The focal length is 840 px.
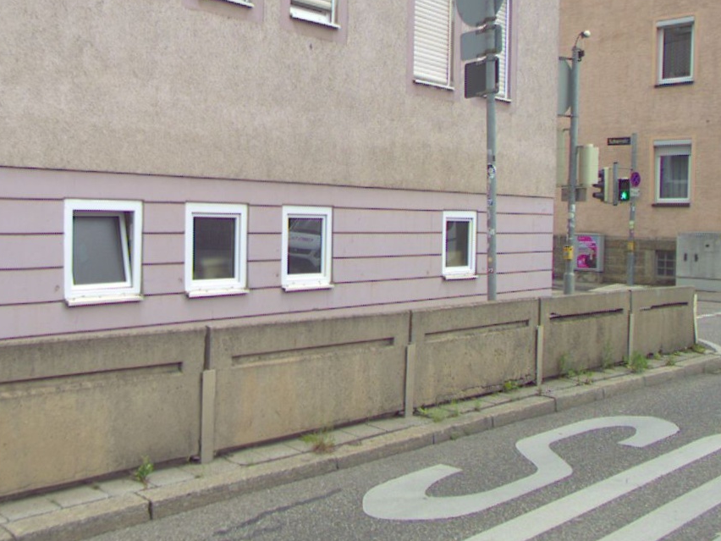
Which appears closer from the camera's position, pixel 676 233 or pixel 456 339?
pixel 456 339

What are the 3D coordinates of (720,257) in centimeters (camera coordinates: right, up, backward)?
(842, 34, -2275)

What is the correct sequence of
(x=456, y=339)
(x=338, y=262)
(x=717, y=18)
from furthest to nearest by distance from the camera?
(x=717, y=18) > (x=338, y=262) > (x=456, y=339)

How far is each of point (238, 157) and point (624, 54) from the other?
62.5ft

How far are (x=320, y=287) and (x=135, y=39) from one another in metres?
3.18

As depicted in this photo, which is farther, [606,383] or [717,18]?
[717,18]

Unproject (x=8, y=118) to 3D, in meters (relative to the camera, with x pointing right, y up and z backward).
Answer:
(-2.52, 1.05, -5.68)

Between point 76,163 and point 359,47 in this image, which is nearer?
point 76,163

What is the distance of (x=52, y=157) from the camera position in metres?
6.02

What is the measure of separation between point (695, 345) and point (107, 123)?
8.13 meters

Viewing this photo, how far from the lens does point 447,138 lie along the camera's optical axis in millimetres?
10338

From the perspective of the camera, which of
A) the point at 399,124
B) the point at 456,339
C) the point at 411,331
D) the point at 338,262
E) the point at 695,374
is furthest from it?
the point at 695,374

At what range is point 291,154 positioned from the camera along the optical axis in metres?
8.16

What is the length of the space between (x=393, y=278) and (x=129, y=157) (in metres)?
3.83

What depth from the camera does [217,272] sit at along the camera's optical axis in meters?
7.72

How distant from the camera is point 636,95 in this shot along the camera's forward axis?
24.2 metres

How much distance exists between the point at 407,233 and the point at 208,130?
10.5 feet

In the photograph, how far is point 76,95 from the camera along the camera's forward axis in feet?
20.1

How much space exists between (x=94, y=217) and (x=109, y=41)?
4.47 feet

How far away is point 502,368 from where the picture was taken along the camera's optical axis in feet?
25.7

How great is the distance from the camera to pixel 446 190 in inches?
409

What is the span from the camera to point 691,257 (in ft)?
75.8

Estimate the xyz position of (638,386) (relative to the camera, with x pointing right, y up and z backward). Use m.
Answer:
(2.66, -1.09, -9.21)
